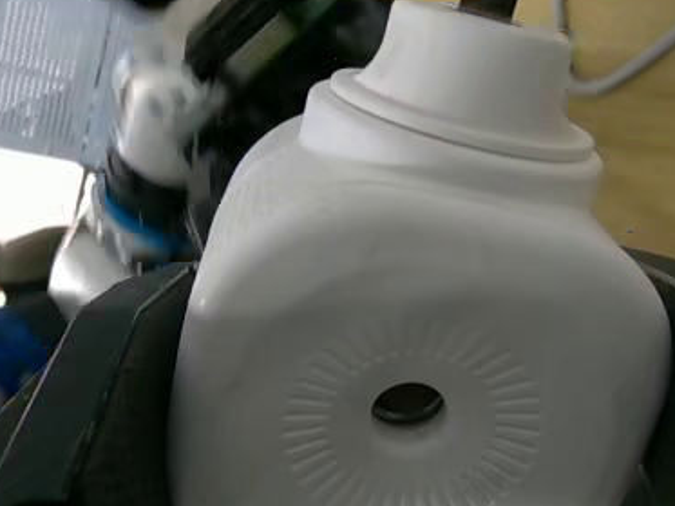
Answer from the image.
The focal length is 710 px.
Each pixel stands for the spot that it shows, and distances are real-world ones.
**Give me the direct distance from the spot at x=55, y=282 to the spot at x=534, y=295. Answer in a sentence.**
It's about 13.6 inches.

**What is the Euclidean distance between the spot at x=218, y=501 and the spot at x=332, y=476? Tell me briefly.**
~0.5 inches

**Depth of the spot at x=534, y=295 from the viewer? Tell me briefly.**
3.0 inches from the camera.

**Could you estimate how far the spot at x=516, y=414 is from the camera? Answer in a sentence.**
Its depth is about 3.3 inches.

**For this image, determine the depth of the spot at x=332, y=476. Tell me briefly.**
Depth: 3.4 inches.

